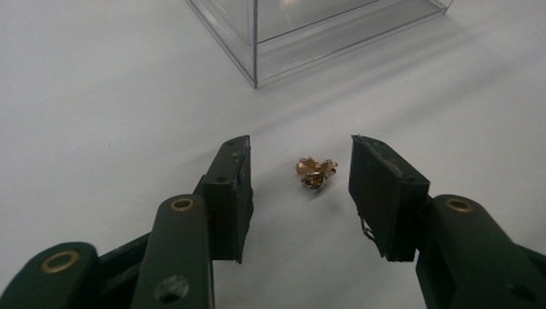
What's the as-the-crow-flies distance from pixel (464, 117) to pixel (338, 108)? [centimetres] 7.0 centimetres.
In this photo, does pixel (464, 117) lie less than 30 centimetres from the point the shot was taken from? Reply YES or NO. YES.
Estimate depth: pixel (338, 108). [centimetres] 15.0 centimetres.
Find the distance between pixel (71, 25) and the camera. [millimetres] 175 millimetres.
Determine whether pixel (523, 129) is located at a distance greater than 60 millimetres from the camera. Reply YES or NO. YES.
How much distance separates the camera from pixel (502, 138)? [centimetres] 14.5 centimetres.
